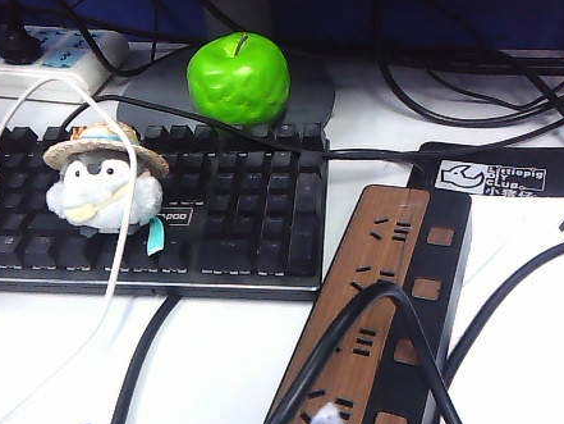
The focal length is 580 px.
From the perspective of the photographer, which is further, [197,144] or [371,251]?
[197,144]

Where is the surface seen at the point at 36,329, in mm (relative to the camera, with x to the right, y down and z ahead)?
(-155, 74, 363)

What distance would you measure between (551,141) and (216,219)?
278 mm

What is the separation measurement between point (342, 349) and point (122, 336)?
0.14 metres

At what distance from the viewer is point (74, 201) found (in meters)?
0.34

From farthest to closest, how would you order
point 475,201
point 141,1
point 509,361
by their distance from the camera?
point 141,1 > point 475,201 > point 509,361

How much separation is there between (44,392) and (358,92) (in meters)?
0.36

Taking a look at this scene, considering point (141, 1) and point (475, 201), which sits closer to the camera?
point (475, 201)

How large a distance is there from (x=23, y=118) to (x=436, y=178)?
0.38m

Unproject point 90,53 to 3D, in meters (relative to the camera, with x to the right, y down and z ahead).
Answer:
(-0.190, -0.157, 0.568)

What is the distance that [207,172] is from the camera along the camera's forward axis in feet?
1.34

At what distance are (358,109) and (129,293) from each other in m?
0.26

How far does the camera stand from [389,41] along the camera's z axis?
579mm

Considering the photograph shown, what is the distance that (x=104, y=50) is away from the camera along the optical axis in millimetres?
578

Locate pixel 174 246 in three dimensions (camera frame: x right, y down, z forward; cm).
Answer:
(-6.7, 2.2, 36.1)

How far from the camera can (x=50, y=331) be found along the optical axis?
1.191ft

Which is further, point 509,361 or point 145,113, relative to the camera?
point 145,113

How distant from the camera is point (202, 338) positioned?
352 millimetres

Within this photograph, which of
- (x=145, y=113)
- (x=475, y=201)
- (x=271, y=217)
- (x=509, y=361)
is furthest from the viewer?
(x=145, y=113)

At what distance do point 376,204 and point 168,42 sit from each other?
0.35 meters

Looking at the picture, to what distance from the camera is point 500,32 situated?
22.26 inches

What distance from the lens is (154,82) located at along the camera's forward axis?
21.98 inches

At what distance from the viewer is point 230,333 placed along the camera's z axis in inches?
13.91
